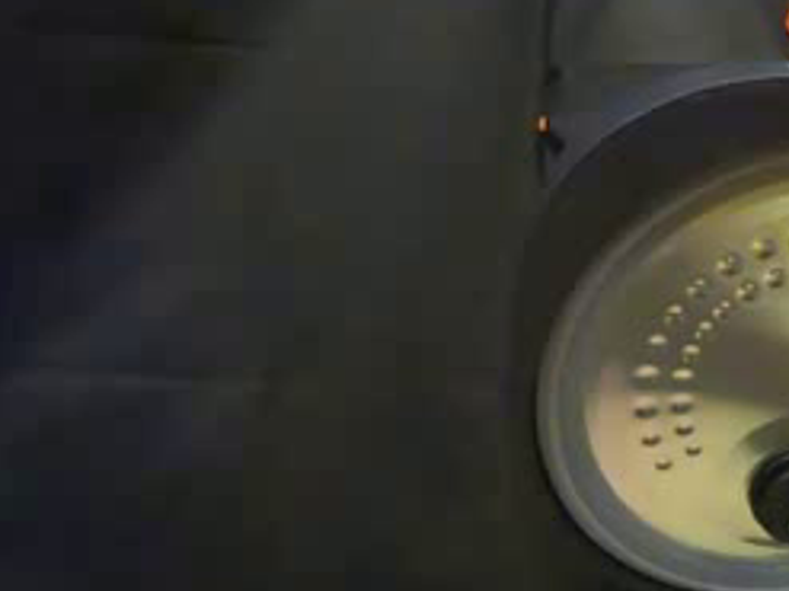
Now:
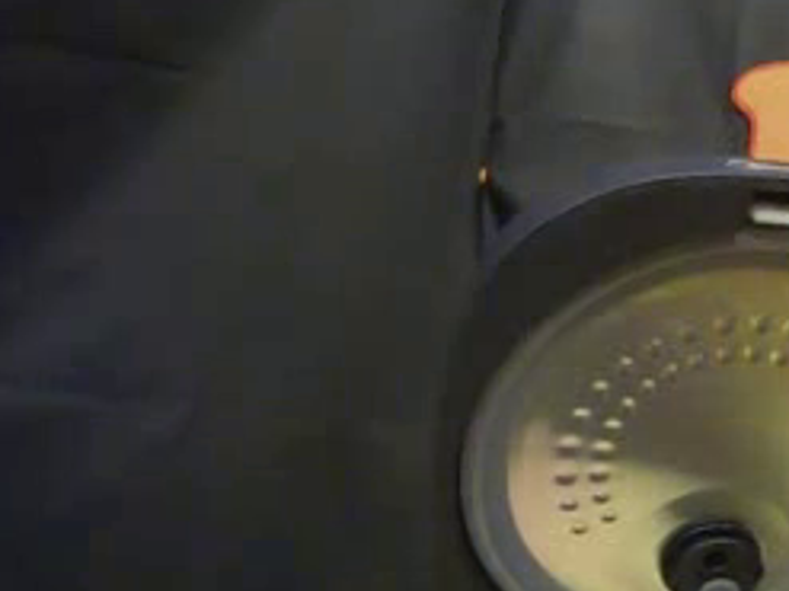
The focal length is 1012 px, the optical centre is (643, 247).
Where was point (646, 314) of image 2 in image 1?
[715, 233]
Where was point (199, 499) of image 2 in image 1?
[281, 472]
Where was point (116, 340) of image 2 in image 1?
[185, 317]
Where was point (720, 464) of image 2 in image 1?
out of view
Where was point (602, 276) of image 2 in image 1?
[665, 192]
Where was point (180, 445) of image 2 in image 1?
[257, 419]
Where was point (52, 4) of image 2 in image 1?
out of view
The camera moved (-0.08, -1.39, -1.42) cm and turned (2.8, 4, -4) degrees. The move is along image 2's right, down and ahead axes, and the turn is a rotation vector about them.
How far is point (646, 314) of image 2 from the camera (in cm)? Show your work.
Same point in image 1: (715, 233)
Lens distortion: too large to triangulate
Depth by eye ≈ 32.2 cm
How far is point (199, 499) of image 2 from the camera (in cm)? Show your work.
Same point in image 1: (281, 472)
Lens distortion: too large to triangulate
Depth by eye ≈ 84.7 cm
